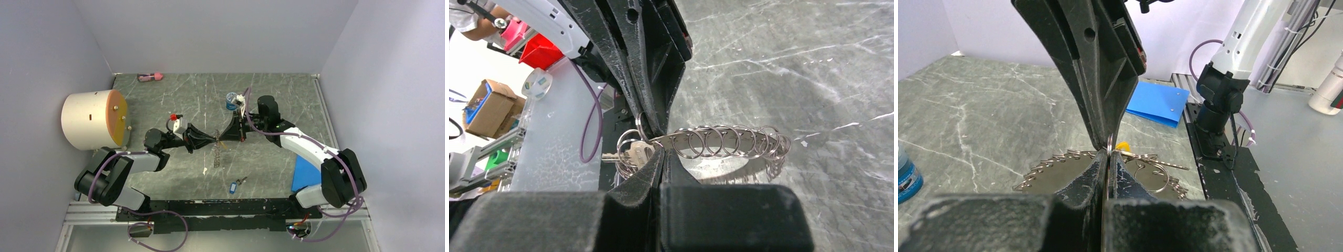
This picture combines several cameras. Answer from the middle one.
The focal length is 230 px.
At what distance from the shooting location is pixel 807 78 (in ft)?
1.06

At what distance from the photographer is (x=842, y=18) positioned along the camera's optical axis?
0.33 m

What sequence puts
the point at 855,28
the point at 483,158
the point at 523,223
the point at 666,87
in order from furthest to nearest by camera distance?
the point at 483,158 → the point at 855,28 → the point at 666,87 → the point at 523,223

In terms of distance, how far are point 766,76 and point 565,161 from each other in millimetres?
488

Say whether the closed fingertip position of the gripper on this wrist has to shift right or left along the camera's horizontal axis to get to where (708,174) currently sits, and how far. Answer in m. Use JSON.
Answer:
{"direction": "right", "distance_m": 0.056}

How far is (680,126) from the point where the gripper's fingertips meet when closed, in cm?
26.3

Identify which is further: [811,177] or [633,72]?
[811,177]

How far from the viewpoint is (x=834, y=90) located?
0.30 metres

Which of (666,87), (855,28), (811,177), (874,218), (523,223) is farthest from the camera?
(855,28)

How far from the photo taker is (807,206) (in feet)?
0.86

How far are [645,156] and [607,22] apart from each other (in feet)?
0.31

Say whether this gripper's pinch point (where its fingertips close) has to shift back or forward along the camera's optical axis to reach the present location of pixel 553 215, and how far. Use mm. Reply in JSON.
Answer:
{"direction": "back", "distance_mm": 118}

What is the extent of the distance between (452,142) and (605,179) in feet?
6.80

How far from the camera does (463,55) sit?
5.777 ft

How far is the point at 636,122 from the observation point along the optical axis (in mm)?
150

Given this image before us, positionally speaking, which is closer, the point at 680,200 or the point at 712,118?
the point at 680,200

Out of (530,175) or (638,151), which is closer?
(638,151)

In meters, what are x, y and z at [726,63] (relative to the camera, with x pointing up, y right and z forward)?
(0.111, 0.092, 0.414)

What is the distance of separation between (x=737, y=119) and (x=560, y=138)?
0.49m

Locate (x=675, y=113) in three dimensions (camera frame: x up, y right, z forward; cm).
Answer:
(2.2, 0.0, 43.3)

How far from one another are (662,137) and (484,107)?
105.8cm

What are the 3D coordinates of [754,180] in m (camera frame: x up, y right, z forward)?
(-0.074, 0.107, 0.304)

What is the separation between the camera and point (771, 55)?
0.37m

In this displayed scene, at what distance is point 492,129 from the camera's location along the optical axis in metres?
0.93

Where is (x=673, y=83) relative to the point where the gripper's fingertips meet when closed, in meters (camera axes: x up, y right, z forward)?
(0.052, 0.004, 0.036)

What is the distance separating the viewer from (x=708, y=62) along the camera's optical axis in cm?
43.9

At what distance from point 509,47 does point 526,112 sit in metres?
0.67
